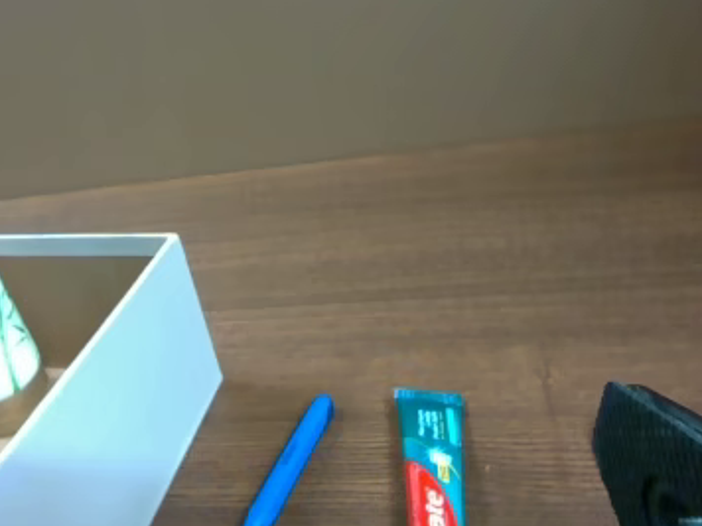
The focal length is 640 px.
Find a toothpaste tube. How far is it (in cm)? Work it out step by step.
Position in the image: (432, 410)
Edge pixels: (404, 460), (461, 459)
Size in the image = sqrt((461 - 404)^2 + (460 - 459)^2) = 57 px
Real size: about 2.6 cm
Distance = focal length * real size / size in the image = 640 * 2.6 / 57 = 29.2 cm
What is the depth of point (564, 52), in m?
0.57
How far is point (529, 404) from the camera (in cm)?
32.3
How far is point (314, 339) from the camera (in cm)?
39.8
